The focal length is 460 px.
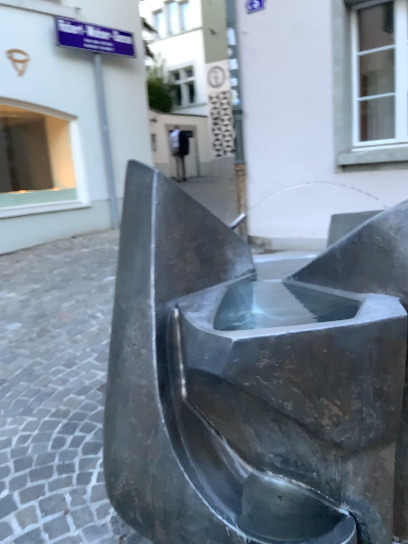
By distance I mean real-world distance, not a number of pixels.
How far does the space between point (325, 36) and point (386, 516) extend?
13.6ft

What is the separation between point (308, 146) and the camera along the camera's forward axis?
14.8 ft

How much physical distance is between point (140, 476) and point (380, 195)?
3.62m

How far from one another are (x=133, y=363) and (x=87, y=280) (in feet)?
10.1

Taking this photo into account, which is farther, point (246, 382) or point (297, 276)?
point (297, 276)

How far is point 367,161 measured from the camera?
13.7 ft

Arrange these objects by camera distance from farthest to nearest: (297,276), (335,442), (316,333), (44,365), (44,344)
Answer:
(44,344), (44,365), (297,276), (335,442), (316,333)

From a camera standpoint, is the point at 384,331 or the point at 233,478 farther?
the point at 233,478

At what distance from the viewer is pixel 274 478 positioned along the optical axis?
135 centimetres

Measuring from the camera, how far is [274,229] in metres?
4.84

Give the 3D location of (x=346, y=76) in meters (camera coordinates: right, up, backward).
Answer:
(1.31, 1.73, -4.23)

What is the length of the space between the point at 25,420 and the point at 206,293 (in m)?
1.36

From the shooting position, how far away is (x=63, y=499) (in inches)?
67.6

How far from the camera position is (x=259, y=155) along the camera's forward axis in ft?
15.9

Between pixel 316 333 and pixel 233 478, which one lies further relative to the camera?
pixel 233 478

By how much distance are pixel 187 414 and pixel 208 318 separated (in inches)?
12.0

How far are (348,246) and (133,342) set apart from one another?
651 mm

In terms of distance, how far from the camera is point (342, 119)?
169 inches

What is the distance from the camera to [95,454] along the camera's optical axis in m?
1.98

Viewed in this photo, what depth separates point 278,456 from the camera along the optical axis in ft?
4.26

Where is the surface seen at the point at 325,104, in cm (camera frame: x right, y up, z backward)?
(116, 154, -439)

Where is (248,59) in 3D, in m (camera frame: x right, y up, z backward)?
(0.47, 2.11, -4.73)

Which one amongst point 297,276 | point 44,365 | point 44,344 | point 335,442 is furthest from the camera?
point 44,344
